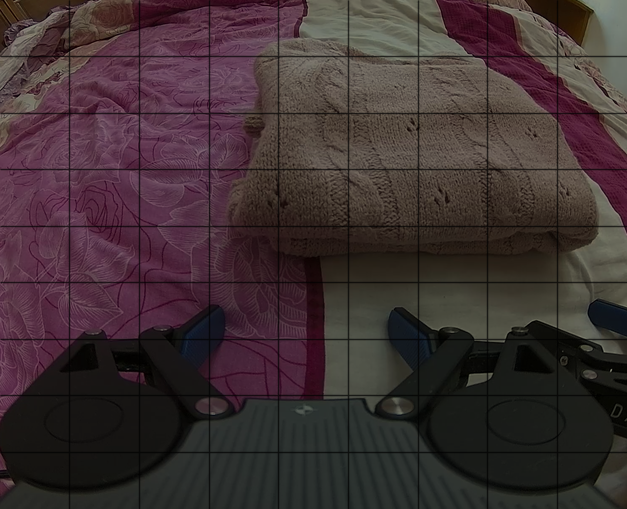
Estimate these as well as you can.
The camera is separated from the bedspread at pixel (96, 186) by 0.180 m.
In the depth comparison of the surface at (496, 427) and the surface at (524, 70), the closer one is the surface at (496, 427).
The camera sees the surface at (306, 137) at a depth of 0.135 m.
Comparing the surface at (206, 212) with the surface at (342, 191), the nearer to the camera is the surface at (342, 191).
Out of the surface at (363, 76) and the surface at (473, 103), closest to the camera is the surface at (473, 103).
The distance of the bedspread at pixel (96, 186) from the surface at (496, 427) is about 0.246 m.
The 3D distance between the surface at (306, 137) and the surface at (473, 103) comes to 0.112 m.
